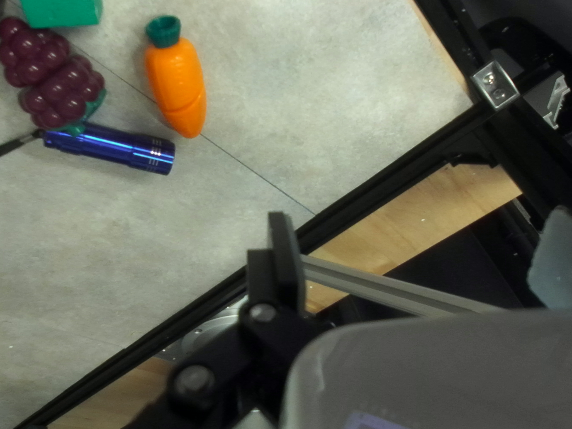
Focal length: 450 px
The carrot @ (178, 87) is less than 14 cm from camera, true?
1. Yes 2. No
2
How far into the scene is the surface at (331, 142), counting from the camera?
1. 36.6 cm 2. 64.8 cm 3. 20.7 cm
1
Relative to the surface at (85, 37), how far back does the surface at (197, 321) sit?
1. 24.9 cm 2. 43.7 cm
1
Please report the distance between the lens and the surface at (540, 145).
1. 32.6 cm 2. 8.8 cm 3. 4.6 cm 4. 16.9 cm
1
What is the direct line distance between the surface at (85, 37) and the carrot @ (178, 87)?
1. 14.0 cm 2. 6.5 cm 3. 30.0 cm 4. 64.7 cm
2
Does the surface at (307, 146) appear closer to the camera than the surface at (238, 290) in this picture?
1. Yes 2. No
1
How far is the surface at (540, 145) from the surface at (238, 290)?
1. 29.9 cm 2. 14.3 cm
1
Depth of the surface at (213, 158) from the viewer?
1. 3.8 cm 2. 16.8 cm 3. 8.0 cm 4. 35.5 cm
4
